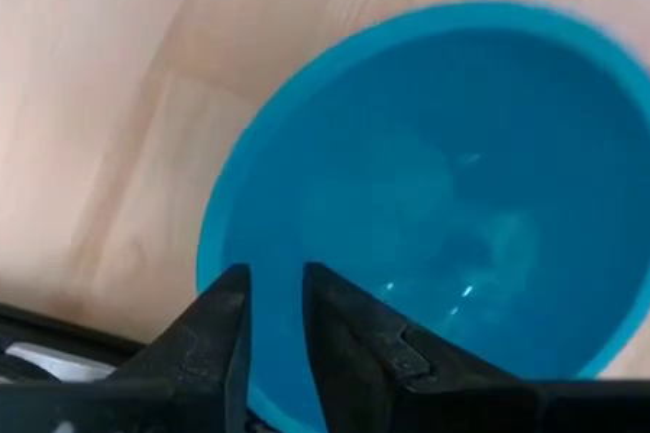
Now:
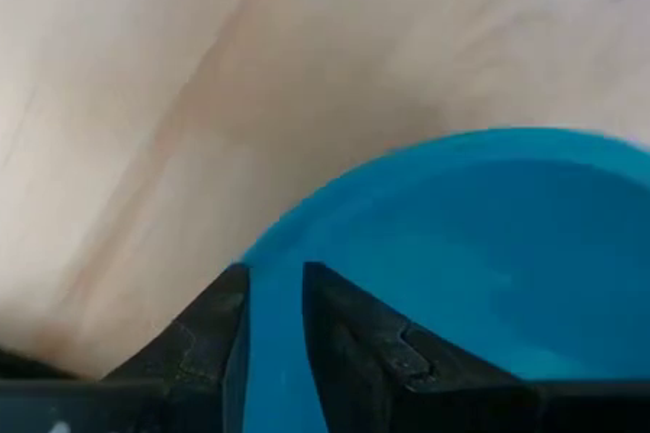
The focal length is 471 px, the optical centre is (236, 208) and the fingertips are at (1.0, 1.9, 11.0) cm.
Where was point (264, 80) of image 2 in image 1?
[220, 46]
